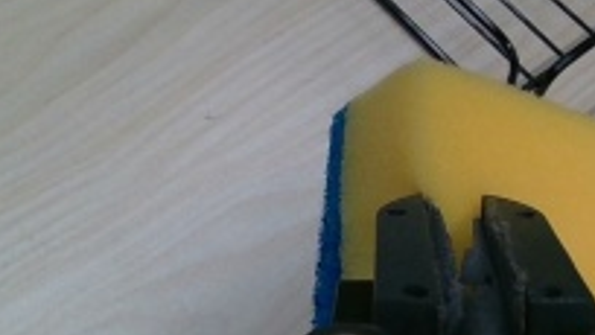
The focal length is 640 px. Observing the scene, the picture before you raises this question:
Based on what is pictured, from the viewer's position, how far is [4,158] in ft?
0.800

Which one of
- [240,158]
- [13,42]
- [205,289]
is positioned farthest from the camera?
[13,42]

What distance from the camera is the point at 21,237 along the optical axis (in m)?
0.229

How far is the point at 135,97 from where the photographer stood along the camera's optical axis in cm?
25.7

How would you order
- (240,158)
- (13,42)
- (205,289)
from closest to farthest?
(205,289), (240,158), (13,42)

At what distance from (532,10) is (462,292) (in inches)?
9.06

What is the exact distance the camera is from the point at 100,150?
246 millimetres

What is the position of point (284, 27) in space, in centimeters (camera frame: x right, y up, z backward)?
(-0.4, 5.8, -27.5)

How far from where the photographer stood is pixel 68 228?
0.230 m

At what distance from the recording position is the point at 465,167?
5.07 inches

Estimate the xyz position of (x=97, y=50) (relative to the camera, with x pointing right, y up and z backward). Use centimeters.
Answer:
(-7.6, 4.5, -26.8)

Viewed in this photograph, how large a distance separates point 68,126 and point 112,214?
0.132 feet

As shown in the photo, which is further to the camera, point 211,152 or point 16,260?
point 211,152

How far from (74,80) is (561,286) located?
22.3 cm

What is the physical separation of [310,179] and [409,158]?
11.1 cm

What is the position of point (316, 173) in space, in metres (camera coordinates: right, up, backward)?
(0.008, -0.002, -0.241)

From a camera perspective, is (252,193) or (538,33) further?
(538,33)

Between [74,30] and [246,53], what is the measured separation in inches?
2.65

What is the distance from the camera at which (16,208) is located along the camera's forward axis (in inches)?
9.22

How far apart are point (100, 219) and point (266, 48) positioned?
3.74 inches

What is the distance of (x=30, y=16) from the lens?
0.906 ft

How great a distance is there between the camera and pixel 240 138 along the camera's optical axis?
248 millimetres

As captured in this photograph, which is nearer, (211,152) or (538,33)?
(211,152)
